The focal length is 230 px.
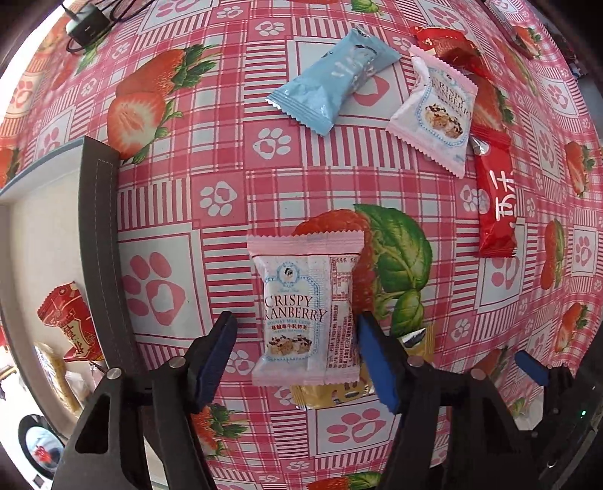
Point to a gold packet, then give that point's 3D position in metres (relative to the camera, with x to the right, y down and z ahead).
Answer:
(332,395), at (0.023, 0.091, 0.132)

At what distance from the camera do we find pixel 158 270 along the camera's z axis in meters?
0.13

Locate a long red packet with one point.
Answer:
(494, 199)

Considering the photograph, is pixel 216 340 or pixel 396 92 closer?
pixel 216 340

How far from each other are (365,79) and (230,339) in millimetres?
177

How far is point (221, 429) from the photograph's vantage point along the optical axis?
146 mm

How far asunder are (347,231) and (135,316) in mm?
151

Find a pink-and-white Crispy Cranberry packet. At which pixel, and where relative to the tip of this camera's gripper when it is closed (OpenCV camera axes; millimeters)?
(301, 301), offset (3, -11, -9)

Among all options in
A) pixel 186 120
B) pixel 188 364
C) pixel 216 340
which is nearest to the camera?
pixel 188 364

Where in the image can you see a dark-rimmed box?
(100, 225)

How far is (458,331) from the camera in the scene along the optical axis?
146 millimetres

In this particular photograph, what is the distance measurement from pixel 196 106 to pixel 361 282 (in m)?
0.15

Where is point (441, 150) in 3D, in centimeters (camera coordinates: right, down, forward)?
(9.6, -7.0, 12.1)

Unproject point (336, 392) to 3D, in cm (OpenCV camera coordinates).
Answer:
(2.6, 8.8, 13.1)

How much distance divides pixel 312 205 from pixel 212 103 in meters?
0.09

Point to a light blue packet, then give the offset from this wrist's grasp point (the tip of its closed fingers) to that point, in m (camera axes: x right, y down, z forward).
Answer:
(332, 83), offset (0.021, -0.135, -0.024)

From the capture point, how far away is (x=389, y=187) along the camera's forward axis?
0.13 metres

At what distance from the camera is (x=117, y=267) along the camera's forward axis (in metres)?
0.12

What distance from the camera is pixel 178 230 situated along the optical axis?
12.4 centimetres

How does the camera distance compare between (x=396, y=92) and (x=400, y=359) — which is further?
(x=396, y=92)

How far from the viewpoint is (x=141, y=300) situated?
5.02 inches

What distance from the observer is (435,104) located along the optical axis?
0.11 metres
